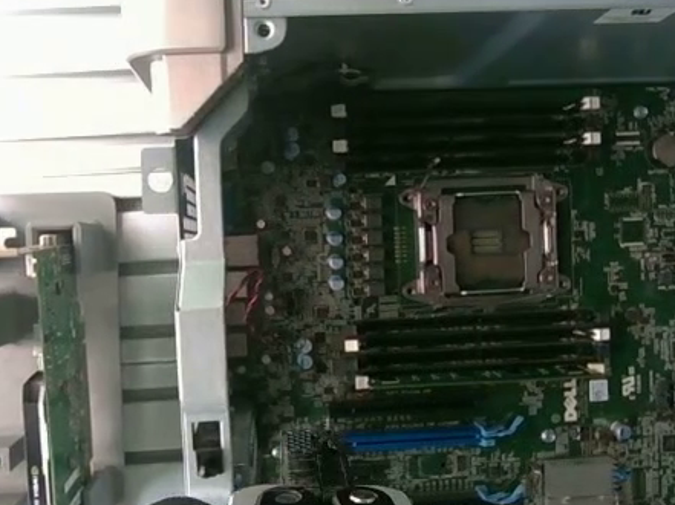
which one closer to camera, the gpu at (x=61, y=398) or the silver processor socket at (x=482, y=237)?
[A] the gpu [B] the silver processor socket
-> A
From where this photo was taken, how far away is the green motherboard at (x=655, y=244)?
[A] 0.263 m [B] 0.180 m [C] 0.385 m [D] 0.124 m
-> C
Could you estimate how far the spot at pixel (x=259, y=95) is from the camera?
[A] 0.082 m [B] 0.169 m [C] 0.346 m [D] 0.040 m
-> C
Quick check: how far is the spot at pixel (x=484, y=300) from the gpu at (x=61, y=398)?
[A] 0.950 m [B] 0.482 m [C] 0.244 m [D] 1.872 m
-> C
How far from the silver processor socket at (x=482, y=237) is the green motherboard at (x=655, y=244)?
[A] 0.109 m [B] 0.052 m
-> A
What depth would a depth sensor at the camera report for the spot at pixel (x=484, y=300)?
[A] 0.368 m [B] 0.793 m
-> A
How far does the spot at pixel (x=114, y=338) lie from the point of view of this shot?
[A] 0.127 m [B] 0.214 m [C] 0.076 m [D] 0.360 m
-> D
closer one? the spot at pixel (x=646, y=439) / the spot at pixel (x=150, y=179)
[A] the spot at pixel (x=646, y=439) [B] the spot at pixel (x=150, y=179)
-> B
